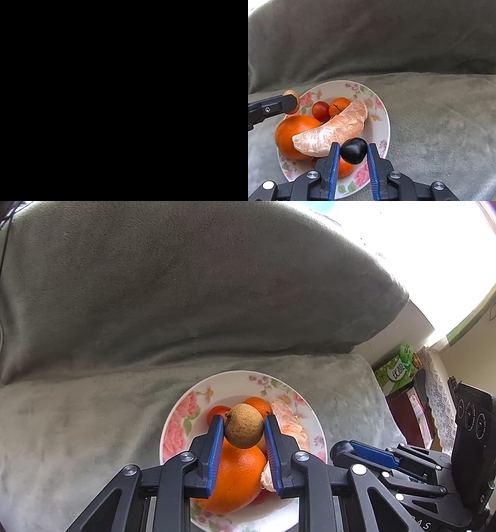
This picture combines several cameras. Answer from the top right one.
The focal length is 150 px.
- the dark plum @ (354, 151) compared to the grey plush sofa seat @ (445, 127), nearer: The dark plum
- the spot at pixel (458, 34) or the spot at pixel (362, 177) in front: The spot at pixel (362, 177)
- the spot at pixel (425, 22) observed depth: 0.180 m
